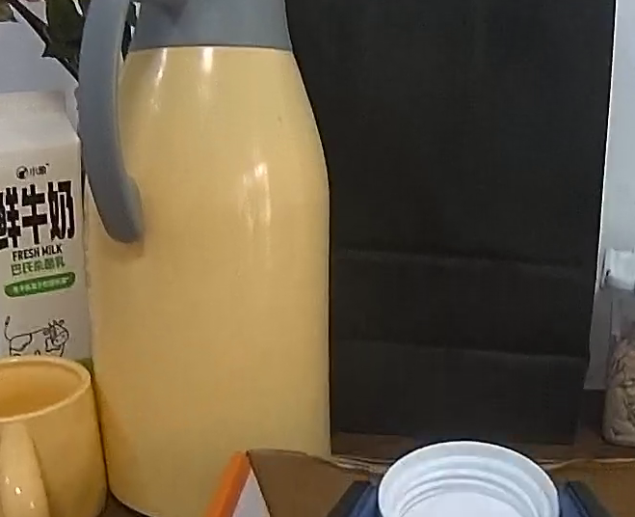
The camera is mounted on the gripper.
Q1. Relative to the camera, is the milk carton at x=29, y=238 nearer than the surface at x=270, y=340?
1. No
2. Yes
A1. 1

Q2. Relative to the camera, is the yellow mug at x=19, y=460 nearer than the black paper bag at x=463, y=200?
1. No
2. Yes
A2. 2

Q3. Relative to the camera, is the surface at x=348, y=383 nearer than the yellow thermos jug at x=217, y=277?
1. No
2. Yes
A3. 1

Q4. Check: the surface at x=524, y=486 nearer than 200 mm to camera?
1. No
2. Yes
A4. 2

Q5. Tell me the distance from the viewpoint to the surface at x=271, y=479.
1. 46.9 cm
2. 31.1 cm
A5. 2

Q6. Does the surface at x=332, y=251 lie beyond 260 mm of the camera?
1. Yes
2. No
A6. 1

